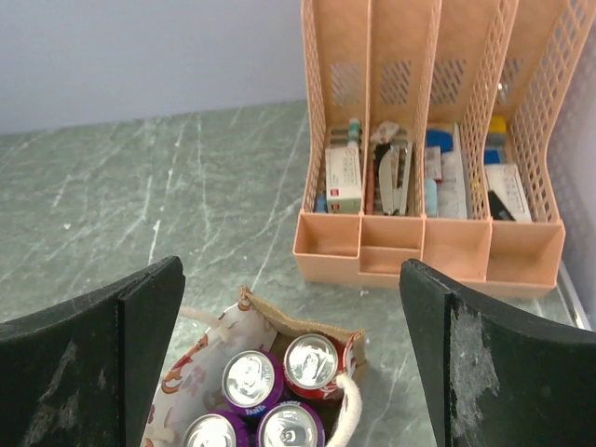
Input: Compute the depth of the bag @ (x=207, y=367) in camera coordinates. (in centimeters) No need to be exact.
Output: 39 centimeters, roughly.
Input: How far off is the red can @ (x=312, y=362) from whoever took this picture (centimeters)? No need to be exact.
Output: Looks like 37 centimeters.
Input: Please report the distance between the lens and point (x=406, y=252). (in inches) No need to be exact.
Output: Approximately 19 inches.
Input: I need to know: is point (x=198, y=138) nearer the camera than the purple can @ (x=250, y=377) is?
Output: No.
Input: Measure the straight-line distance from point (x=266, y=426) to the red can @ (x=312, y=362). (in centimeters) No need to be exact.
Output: Around 7 centimeters, point to point.
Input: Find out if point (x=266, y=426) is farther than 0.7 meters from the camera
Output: No.
